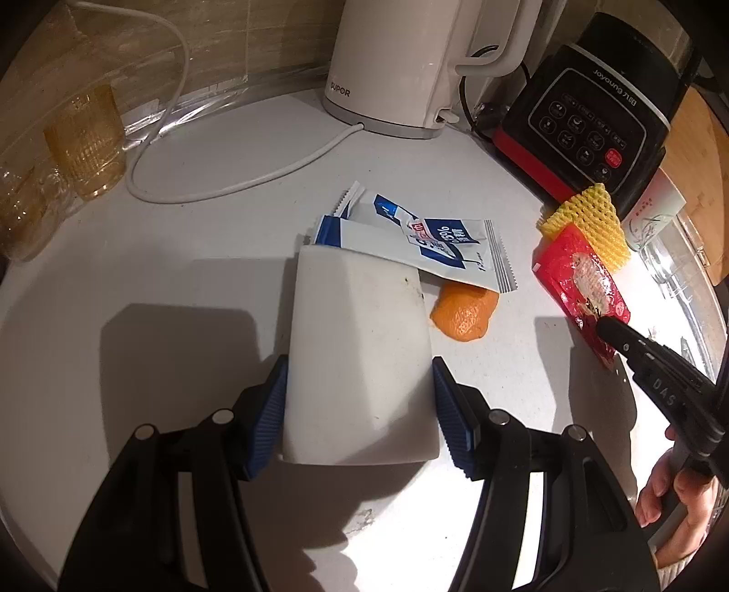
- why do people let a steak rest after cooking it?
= resting helps the meat hold onto its juices when you cut it.
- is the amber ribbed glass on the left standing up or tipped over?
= standing upright
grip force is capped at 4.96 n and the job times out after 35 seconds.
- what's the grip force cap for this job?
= 4.96 n
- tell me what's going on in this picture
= a black two-jaw gripper is around a white block on a white counter, with wrappers, a bit of orange peel and some kitchen appliances nearby.
- Which is at a greater distance from the camera, the bench at (182, 283) or the white container at (358, 360)?
= bench
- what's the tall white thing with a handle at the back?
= it's an electric kettle.
